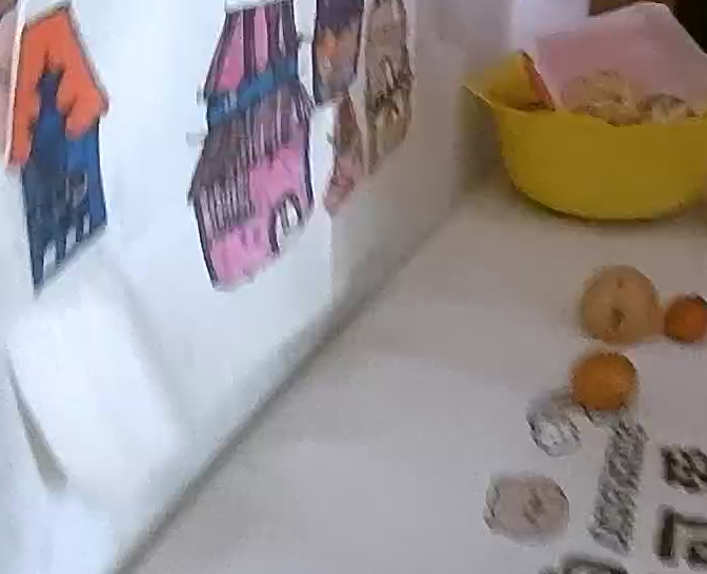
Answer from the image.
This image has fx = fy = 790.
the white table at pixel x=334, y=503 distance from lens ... 0.307 meters
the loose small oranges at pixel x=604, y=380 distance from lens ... 0.351 meters
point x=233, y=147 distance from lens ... 0.295 meters
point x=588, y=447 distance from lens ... 0.335 meters
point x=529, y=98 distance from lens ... 0.608 meters
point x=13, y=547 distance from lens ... 0.222 meters
